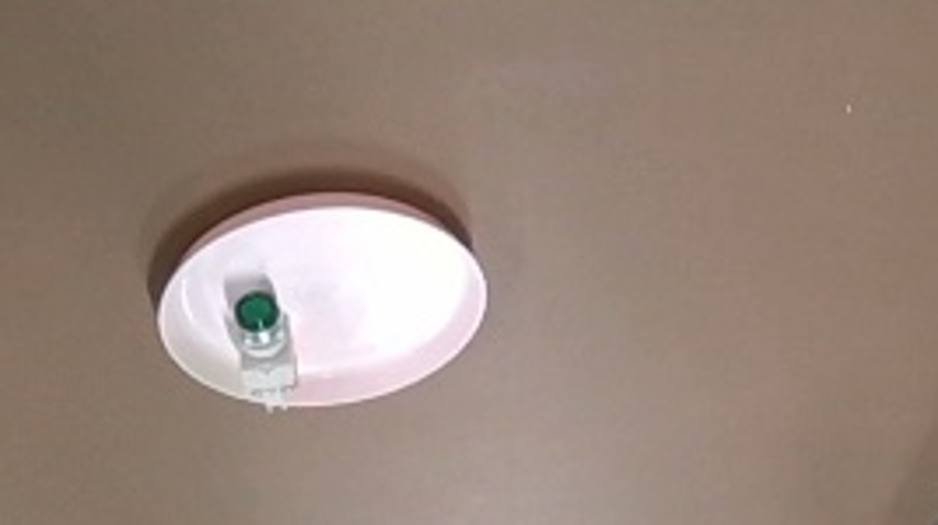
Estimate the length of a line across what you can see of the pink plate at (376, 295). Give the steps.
Actual span ~ 18.1 cm
Edges: (159, 301), (484, 301)
Span in pixels = 484 - 159 = 325 px
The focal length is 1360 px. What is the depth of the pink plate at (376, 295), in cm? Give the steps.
Depth = focal length * actual span / span in pixels = 1360 * 18.1 / 325 = 75.7 cm
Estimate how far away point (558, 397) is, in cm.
91.3
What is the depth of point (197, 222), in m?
0.705
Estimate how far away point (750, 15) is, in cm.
66.2
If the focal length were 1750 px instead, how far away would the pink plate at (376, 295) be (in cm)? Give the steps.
Depth = focal length * actual span / span in pixels = 1750 * 18.1 / 325 = 97.5 cm
